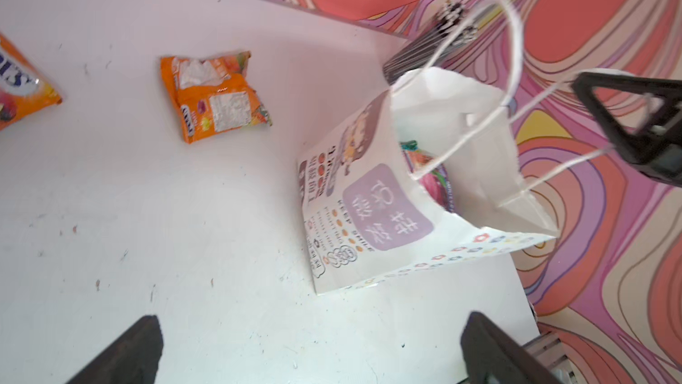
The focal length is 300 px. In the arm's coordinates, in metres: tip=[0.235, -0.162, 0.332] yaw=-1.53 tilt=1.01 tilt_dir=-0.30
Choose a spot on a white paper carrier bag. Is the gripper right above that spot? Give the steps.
White paper carrier bag: at (380, 231)
Spot straight below the gripper: (172, 329)
Error right in the picture ≈ 0.148 m
Error up in the picture ≈ 0.076 m
Picture right, in the arm's axes = (cos(yaw), sin(yaw)) = (cos(-1.53), sin(-1.53)) = (0.041, -0.999)
Picture up, in the arm's axes = (-sin(yaw), cos(yaw)) = (0.999, 0.041)
Move = error right · picture right + error up · picture up = 0.148 · (0.041, -0.999) + 0.076 · (0.999, 0.041) = (0.082, -0.145) m
Goal = tip + move = (0.235, -0.162) + (0.082, -0.145) = (0.317, -0.307) m
Length of the move = √(0.082² + (-0.145)²) = 0.167 m
Lined up (within 0.02 m)? 0.167 ≥ 0.02, so no
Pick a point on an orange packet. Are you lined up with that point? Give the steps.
Orange packet: at (218, 103)
Spot straight below the gripper: (172, 329)
Error right in the picture ≈ 0.008 m
Error up in the picture ≈ 0.267 m
Picture right, in the arm's axes = (cos(yaw), sin(yaw)) = (cos(-1.53), sin(-1.53)) = (0.041, -0.999)
Picture up, in the arm's axes = (-sin(yaw), cos(yaw)) = (0.999, 0.041)
Move = error right · picture right + error up · picture up = 0.008 · (0.041, -0.999) + 0.267 · (0.999, 0.041) = (0.267, 0.003) m
Goal = tip + move = (0.235, -0.162) + (0.267, 0.003) = (0.502, -0.159) m
Length of the move = √(0.267² + 0.003²) = 0.267 m
Lined up (within 0.02 m)? 0.267 ≥ 0.02, so no
